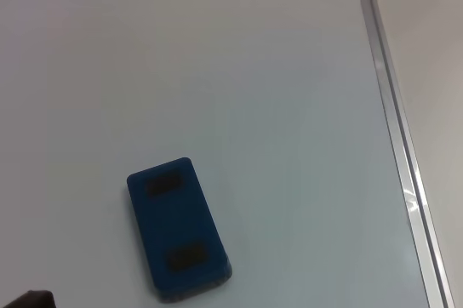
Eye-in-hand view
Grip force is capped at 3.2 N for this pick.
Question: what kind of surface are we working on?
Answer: A smooth, pale, slightly glossy panel that looks like a whiteboard, with a metallic trim along one edge.

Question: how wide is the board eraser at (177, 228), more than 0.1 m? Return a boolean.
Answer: False

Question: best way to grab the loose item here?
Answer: Close the gripper across its two long sides, near the middle.

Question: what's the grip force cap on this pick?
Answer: It's capped at 3.2 N.

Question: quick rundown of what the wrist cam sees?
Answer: A dark blue rectangular block with two black patches, likely a board eraser, sits left of center on a smooth pale surface. A shiny metallic strip runs along the right side, and a small dark shape pokes in at the bottom-left corner. The rest of the view is clear.

